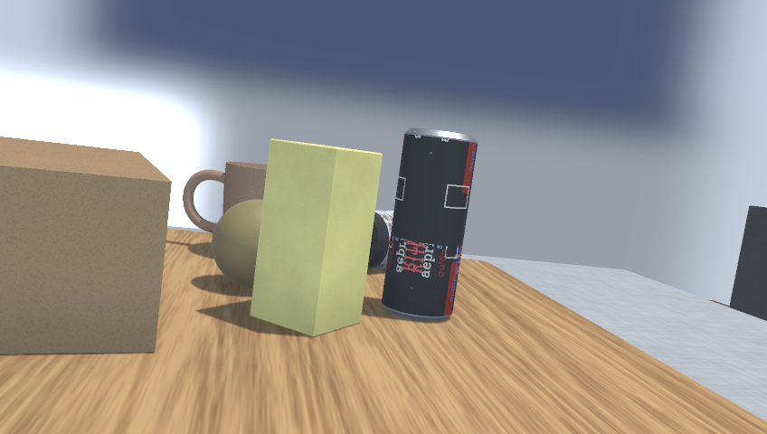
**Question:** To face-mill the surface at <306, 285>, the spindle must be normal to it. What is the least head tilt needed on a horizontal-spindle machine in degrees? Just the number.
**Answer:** 0

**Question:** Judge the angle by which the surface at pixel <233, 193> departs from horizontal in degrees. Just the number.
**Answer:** 87

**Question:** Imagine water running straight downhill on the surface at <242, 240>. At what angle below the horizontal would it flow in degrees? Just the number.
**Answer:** 78

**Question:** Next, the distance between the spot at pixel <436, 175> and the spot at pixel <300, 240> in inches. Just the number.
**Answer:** 4.3

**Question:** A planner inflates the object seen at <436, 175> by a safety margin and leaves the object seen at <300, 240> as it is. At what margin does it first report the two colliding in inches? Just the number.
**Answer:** 1.4

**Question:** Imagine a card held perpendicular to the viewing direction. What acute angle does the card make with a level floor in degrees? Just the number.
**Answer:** 84

